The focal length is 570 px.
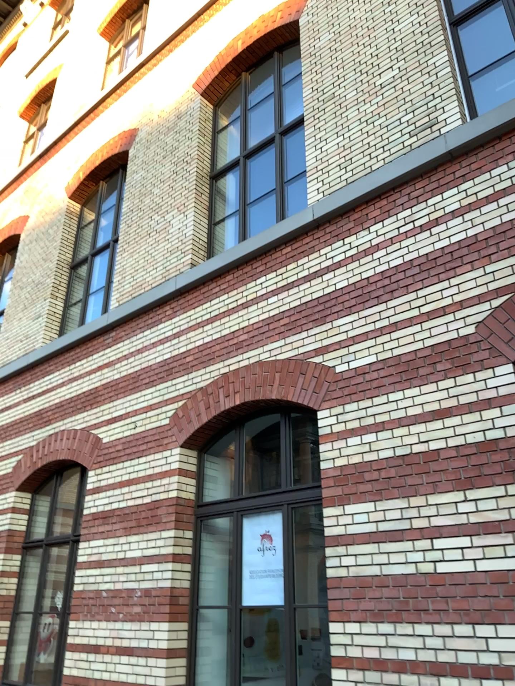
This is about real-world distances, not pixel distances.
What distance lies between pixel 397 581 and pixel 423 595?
0.20 meters

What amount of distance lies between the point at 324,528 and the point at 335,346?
1449mm

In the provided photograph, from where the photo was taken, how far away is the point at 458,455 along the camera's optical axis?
3754mm

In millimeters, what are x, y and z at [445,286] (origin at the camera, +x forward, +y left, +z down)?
(4254, -1410, -367)

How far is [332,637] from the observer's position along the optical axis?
3.99m

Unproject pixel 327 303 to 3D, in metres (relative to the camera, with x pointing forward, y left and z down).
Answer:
(4.94, -0.61, -0.29)

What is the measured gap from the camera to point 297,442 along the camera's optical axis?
4.97 m

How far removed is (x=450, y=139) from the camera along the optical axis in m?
4.61

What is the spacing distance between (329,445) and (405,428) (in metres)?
0.66

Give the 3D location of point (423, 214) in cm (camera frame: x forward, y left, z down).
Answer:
(460, -135, -98)

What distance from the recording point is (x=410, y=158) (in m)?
4.83

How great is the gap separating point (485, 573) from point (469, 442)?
0.80 meters

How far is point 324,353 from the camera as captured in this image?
4789 millimetres

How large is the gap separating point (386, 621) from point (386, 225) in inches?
119

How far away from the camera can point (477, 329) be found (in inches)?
156

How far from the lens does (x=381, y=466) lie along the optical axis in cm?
411

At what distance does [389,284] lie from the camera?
4625 millimetres
